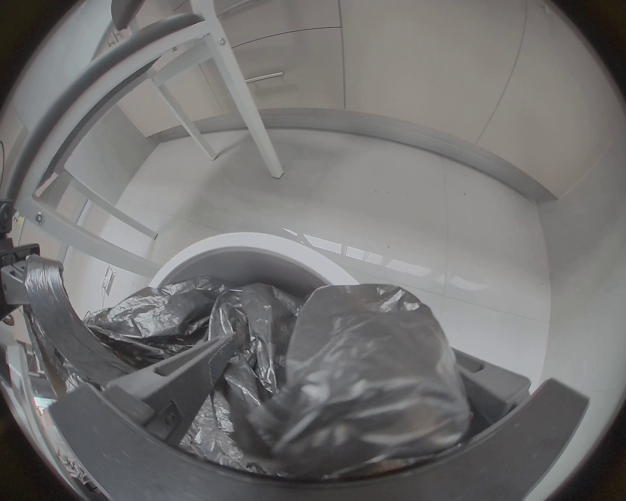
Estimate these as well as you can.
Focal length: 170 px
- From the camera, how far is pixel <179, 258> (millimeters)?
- Around 112 mm.
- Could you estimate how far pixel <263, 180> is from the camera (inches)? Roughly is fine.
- Depth: 19 in.
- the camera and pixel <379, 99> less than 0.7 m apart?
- Yep.
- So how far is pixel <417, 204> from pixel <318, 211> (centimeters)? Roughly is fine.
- It's about 26 cm.
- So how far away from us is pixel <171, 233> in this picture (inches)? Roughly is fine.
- Its depth is about 18 in.
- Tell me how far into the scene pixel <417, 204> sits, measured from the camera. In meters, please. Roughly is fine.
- 0.38 m.
